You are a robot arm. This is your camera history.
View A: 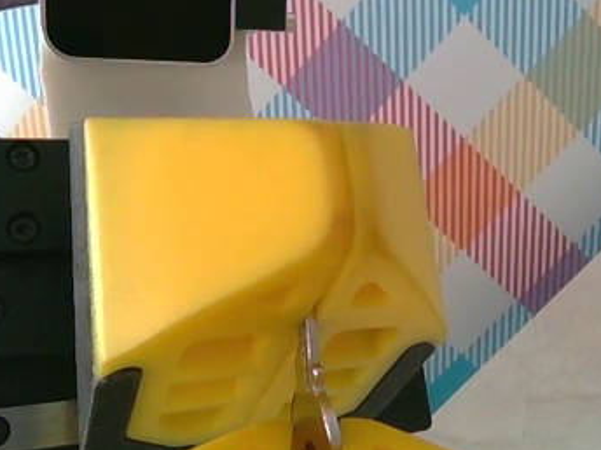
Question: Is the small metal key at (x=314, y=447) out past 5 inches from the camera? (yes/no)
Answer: no

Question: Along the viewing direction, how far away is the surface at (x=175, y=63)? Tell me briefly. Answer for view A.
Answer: About 6.3 inches from the camera.

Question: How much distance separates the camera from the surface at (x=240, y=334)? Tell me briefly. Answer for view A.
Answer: Estimated at 3.3 inches.

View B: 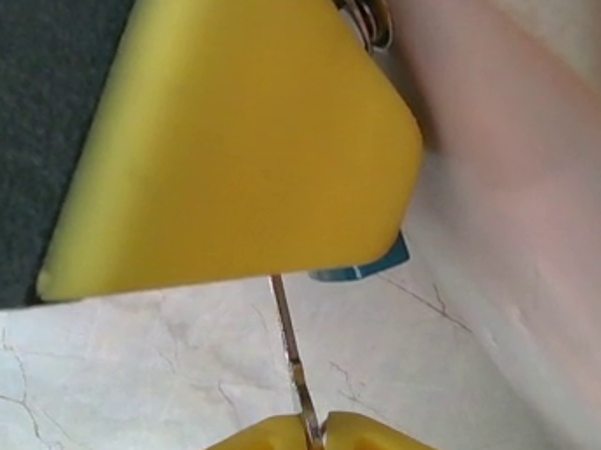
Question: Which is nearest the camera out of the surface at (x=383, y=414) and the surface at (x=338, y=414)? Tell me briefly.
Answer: The surface at (x=338, y=414) is nearer.

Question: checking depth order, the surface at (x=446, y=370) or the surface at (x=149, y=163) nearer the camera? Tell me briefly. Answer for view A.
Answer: That's the surface at (x=149, y=163).

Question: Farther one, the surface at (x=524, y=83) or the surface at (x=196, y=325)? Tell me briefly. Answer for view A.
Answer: The surface at (x=524, y=83) is farther.

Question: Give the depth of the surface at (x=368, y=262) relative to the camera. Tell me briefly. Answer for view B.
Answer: 2.9 inches, roughly.

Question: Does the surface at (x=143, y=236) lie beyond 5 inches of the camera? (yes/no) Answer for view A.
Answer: no

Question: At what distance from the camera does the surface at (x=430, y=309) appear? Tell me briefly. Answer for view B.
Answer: The depth is 6.6 inches.

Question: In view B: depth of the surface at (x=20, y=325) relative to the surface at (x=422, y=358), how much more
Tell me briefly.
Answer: That's about 1.7 inches.

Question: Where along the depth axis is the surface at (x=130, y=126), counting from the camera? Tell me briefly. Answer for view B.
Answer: About 1.9 inches.

